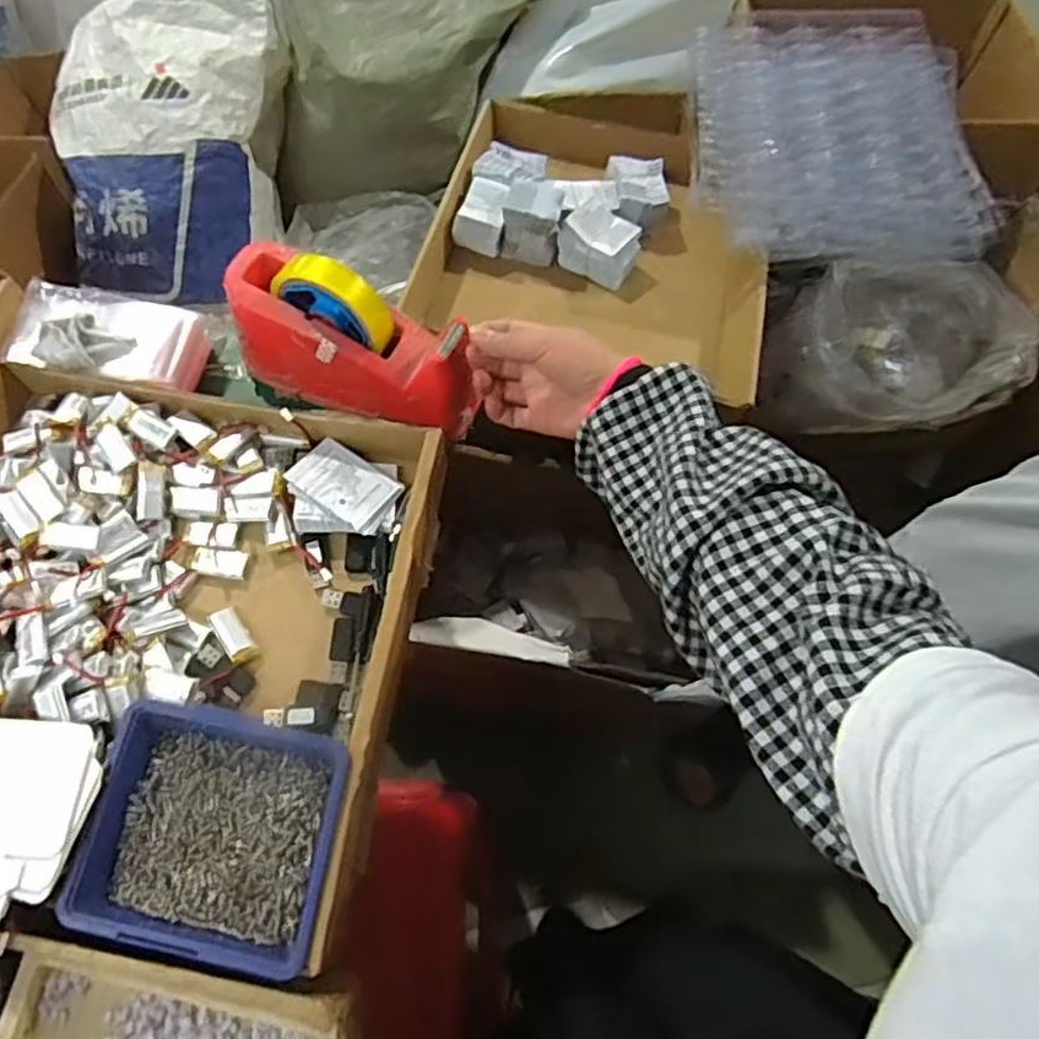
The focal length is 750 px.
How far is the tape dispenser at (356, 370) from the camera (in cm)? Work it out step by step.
Edge pixels: (224, 294), (476, 405)
True span ~ 21.1 cm
Apparent span = sqrt((476 - 224)**2 + (405 - 294)**2) = 275 px
Depth = focal length * true span / apparent span = 750 * 21.1 / 275 = 57.5 cm
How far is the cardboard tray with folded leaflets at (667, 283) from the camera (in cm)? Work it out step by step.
Edge pixels: (404, 293), (767, 293)
True span ~ 42.7 cm
Apparent span = 767 - 404 = 363 px
Depth = focal length * true span / apparent span = 750 * 42.7 / 363 = 88.2 cm
